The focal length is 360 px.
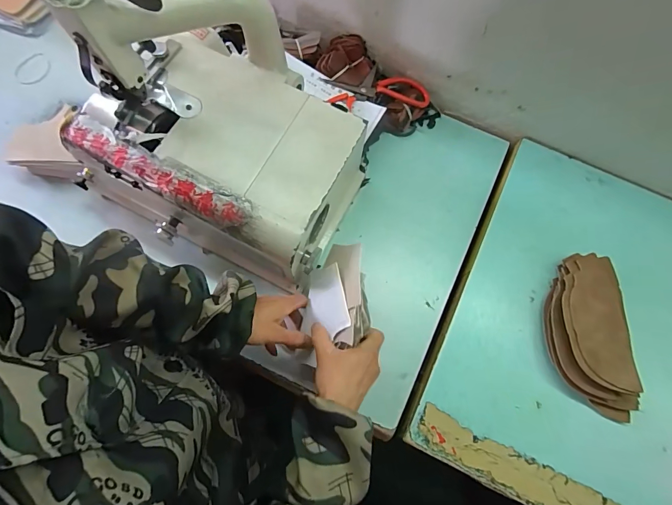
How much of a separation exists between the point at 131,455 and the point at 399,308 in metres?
0.386

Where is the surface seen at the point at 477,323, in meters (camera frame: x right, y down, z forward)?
(0.216, 0.108, 0.545)

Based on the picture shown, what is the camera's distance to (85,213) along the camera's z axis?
590 mm

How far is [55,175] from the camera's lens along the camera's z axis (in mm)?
594

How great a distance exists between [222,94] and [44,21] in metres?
0.479

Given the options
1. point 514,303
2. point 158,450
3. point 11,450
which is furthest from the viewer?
point 514,303

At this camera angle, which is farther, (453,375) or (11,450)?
(453,375)

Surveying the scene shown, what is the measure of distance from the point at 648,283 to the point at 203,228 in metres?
0.700

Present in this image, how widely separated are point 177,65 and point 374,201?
0.352 meters

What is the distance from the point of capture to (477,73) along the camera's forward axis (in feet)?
1.893

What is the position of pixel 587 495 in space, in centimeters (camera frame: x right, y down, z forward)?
(33.9, 32.7, 48.3)

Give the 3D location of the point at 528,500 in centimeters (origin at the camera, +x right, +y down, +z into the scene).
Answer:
(25.7, 33.0, 47.7)

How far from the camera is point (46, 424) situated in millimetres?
218

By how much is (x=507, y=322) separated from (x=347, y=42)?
0.526 m

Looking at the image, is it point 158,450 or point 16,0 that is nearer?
point 158,450

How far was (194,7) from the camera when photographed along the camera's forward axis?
385 mm

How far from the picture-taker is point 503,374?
20.56 inches

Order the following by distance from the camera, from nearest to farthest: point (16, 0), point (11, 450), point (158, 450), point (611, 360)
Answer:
point (11, 450) < point (158, 450) < point (611, 360) < point (16, 0)

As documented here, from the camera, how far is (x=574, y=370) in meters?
0.499

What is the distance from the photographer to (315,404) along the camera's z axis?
1.215 ft

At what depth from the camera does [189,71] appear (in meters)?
0.499

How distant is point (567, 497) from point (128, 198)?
775mm
